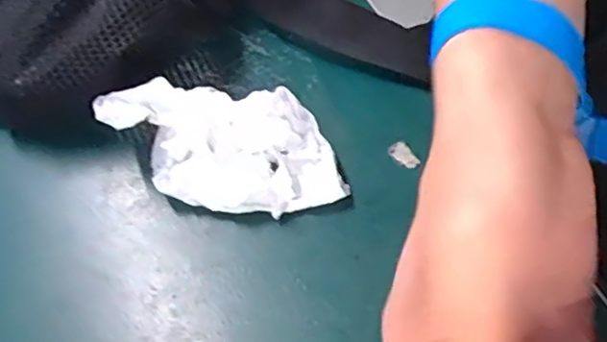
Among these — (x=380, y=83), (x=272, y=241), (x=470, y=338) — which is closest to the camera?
(x=470, y=338)

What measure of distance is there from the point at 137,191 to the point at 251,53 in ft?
0.314

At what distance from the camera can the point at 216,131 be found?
28.0cm

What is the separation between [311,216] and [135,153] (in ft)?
0.304

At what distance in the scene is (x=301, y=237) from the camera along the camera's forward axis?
0.278 m

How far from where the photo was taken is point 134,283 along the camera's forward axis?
27.3 cm

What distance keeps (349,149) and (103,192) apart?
0.376ft

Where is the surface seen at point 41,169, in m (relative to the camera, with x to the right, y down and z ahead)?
(-0.130, -0.001, 0.321)

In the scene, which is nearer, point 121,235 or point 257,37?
point 121,235

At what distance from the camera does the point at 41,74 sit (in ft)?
0.973

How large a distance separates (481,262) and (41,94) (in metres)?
0.229

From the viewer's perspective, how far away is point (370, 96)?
0.314 m

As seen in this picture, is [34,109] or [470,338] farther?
[34,109]

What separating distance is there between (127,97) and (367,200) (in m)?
0.116

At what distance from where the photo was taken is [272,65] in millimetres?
332

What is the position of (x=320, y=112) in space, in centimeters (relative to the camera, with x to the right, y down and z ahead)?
(0.8, -2.8, 31.5)

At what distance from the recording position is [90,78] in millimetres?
295

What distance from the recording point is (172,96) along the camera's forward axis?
292 millimetres

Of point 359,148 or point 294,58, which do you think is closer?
point 359,148

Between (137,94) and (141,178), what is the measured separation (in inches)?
1.53

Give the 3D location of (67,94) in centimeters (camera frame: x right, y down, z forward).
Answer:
(-10.9, -3.5, 30.0)

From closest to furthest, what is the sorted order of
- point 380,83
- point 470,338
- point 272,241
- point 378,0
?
point 470,338 < point 272,241 < point 380,83 < point 378,0

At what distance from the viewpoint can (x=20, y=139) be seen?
0.322 meters
